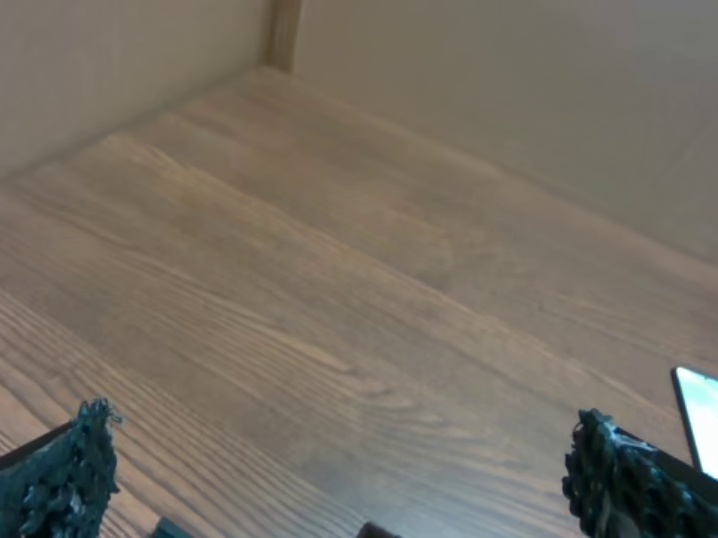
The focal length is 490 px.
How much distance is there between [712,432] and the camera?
1.723 ft

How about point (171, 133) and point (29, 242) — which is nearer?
point (29, 242)

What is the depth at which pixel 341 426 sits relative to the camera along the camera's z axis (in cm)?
43.0

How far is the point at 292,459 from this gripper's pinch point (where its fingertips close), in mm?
331

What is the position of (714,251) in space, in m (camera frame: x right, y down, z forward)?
(0.575, -0.028, 0.793)

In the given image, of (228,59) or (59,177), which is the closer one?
(59,177)

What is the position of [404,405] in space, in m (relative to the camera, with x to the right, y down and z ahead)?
(0.043, 0.130, 0.461)

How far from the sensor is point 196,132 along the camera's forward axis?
712 millimetres

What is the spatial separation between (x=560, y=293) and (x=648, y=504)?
0.609m

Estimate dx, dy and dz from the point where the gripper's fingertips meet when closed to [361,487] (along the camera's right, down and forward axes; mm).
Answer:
(5, 145, 300)

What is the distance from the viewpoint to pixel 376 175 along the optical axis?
74.4 cm

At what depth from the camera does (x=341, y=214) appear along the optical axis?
2.139ft

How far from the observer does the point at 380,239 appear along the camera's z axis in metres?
0.634

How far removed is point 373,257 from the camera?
0.606 metres

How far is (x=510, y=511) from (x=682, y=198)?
0.611 meters

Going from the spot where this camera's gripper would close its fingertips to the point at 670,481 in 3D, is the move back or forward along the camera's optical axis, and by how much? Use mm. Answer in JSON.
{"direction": "back", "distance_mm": 23}

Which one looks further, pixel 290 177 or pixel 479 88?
pixel 479 88

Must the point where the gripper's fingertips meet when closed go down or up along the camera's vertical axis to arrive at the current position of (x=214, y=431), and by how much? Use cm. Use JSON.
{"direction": "down", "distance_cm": 10.0}

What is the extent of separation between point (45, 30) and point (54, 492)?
2.005ft

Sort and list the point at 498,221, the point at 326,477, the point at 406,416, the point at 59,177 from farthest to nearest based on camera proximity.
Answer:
the point at 498,221 → the point at 59,177 → the point at 406,416 → the point at 326,477

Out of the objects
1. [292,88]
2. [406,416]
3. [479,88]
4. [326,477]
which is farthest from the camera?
[292,88]

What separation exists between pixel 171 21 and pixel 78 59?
0.166 m

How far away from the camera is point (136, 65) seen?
662 millimetres

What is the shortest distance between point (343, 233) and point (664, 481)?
561 mm

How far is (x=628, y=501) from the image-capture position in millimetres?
81

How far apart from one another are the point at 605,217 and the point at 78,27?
0.812 metres

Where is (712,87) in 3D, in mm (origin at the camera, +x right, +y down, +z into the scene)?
(490, -252, 678)
